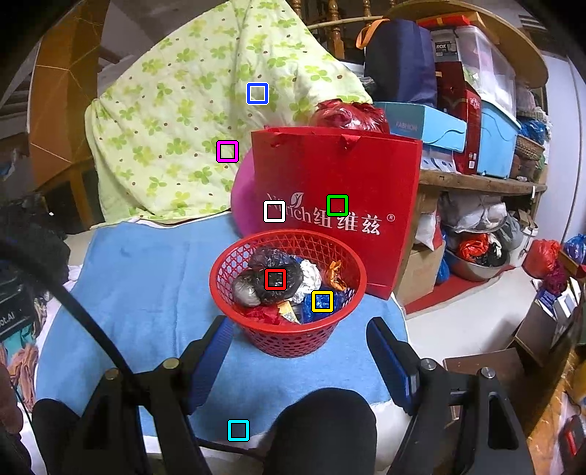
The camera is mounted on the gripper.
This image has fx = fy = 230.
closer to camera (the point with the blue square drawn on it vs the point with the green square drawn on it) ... the point with the green square drawn on it
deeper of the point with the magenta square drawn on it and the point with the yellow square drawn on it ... the point with the magenta square drawn on it
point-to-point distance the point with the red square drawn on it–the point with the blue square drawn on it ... 81 cm
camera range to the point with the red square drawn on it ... 33 cm
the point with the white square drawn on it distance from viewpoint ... 50 cm
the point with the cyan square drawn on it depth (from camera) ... 27 cm
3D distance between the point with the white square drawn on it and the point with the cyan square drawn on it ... 45 cm
